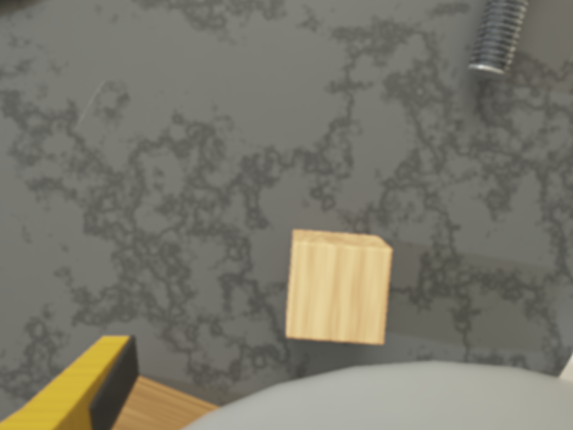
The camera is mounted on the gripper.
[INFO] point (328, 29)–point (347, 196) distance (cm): 5.1
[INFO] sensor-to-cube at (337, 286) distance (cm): 16.1
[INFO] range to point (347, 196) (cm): 18.5
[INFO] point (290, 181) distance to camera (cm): 18.4
